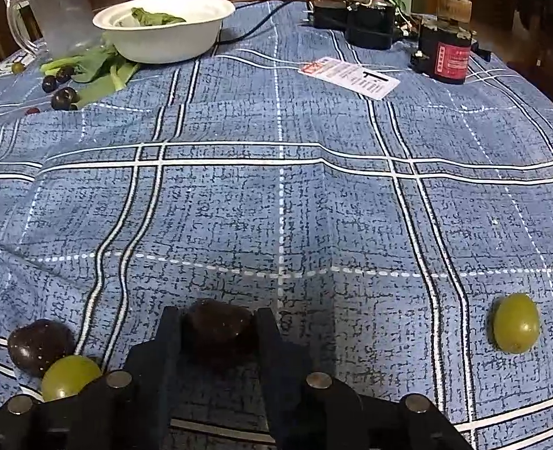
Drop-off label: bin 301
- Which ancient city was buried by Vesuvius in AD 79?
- Pompeii was buried when Vesuvius erupted in AD 79.
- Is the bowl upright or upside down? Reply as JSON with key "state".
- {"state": "upright"}
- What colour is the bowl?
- The bowl is white.
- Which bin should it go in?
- It should go in bin 301.
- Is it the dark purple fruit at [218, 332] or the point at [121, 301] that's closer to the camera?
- the dark purple fruit at [218, 332]
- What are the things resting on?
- A blue cloth with white stripes
